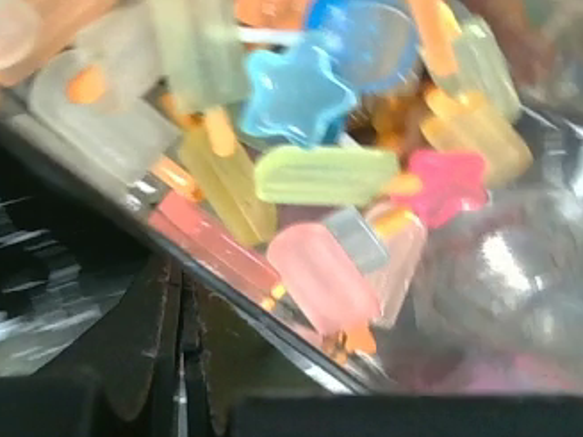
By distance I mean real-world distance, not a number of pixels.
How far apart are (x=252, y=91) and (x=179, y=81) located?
0.01 m

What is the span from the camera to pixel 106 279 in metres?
0.15

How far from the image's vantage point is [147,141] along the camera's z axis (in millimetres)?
126

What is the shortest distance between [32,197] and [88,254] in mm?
18

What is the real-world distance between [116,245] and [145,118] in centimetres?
3.6

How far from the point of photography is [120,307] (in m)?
0.11

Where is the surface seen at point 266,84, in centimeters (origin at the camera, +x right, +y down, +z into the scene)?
(-0.5, -2.5, 13.0)

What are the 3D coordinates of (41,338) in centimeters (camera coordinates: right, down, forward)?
(-5.4, 2.6, 14.6)

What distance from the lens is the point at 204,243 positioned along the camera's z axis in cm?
13.6

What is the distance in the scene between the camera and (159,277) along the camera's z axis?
0.396 ft

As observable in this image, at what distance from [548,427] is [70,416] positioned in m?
0.02

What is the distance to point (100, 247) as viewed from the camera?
0.15m

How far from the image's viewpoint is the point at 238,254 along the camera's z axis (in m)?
0.14

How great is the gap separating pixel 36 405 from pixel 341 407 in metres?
0.01

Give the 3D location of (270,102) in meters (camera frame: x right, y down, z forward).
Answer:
(-0.004, -0.022, 0.131)

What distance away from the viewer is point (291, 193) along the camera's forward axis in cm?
13.4

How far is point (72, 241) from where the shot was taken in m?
0.14
